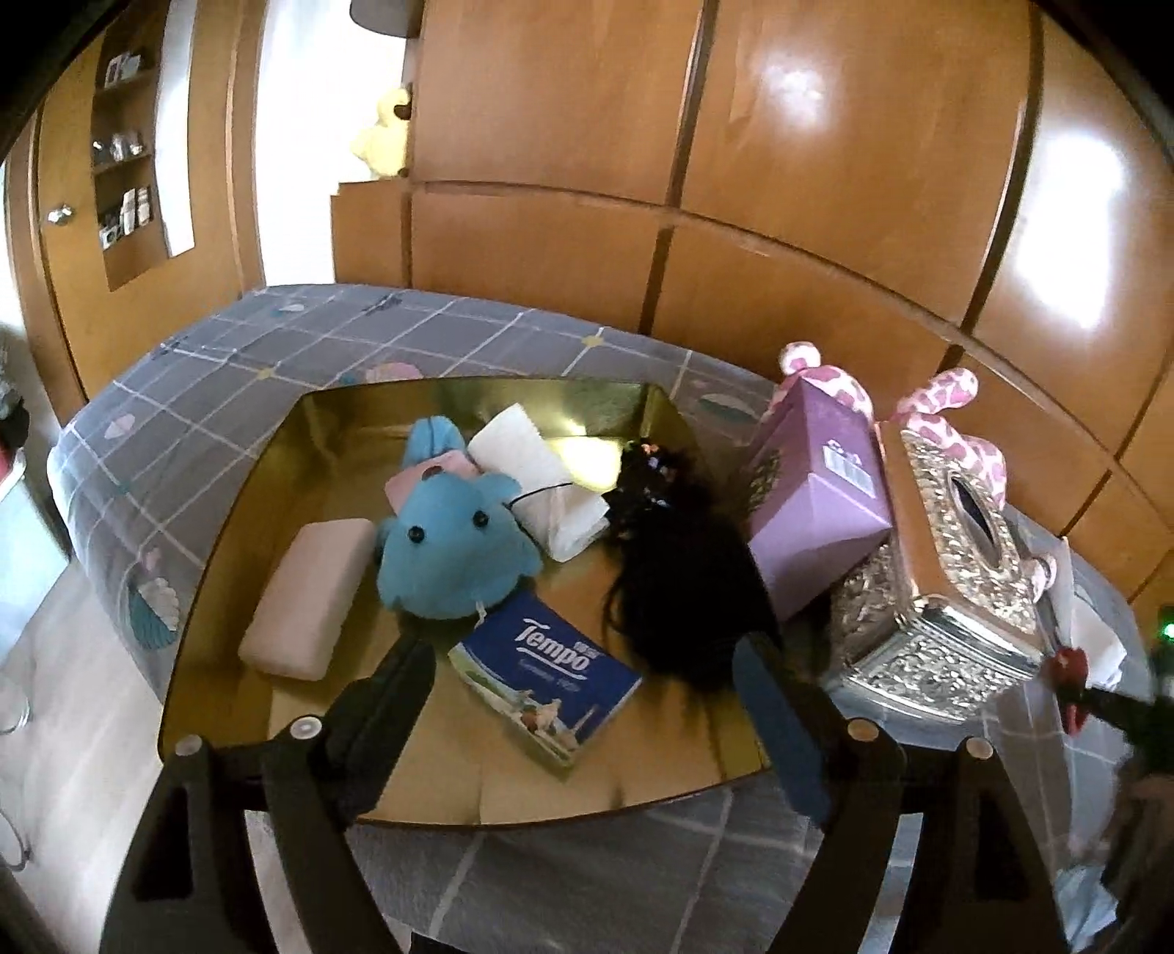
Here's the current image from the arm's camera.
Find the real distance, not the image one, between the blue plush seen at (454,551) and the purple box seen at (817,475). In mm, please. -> Approx. 173 millimetres
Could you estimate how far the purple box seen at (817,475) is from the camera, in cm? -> Approx. 19.1 centimetres
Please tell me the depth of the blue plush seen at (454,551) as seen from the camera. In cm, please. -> Approx. 20.2 centimetres
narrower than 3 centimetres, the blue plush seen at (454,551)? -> No
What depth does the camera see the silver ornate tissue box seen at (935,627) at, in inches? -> Approx. 6.0 inches
